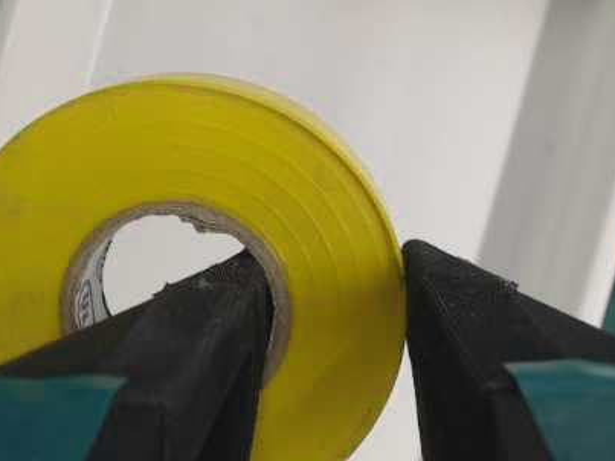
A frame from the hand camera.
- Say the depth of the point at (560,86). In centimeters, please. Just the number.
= 36.3
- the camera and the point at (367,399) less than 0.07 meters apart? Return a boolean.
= false
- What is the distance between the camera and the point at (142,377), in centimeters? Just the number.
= 10.2
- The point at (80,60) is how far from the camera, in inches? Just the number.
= 14.3
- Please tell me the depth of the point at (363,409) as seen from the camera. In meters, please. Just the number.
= 0.157
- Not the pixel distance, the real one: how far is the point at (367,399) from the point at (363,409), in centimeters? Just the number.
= 0.2
